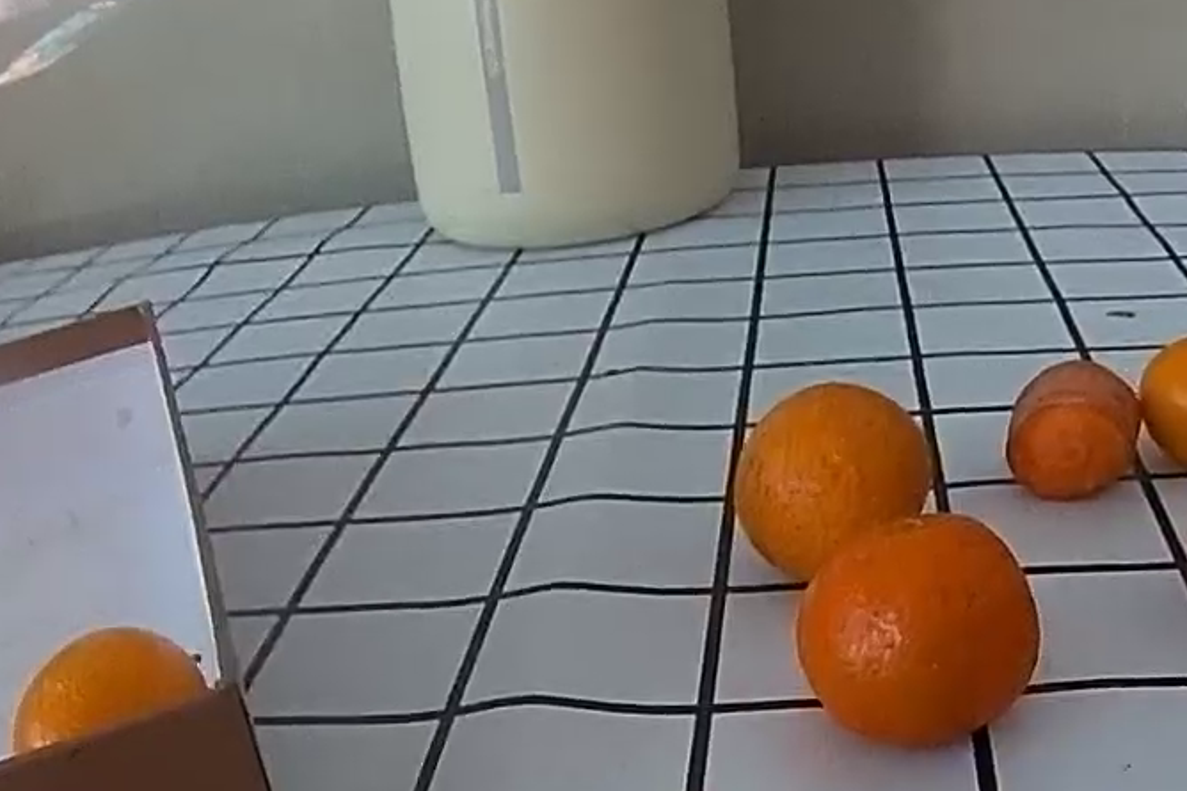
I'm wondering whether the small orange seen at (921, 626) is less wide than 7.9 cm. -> yes
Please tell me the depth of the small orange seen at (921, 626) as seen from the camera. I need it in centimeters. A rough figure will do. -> 21 cm
